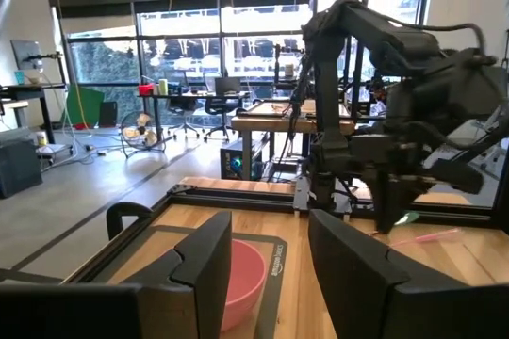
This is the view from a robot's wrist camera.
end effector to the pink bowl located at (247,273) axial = 26.3 cm
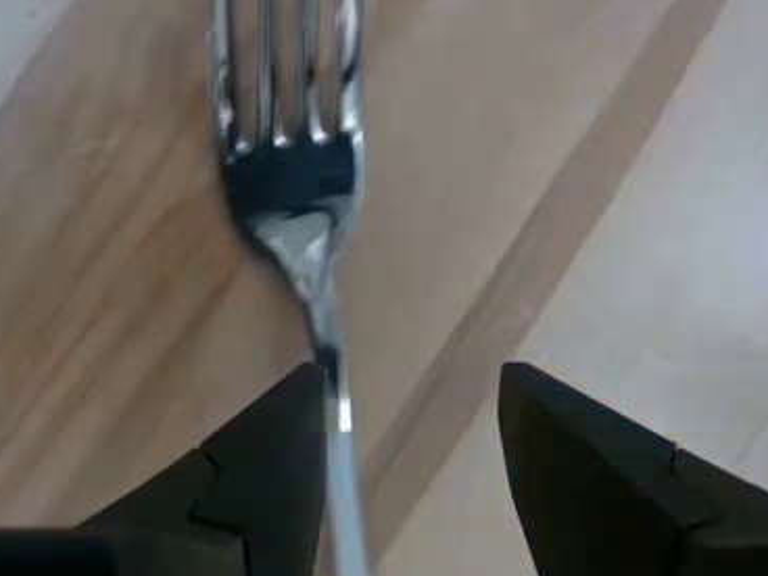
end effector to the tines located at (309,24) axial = 3.7 cm
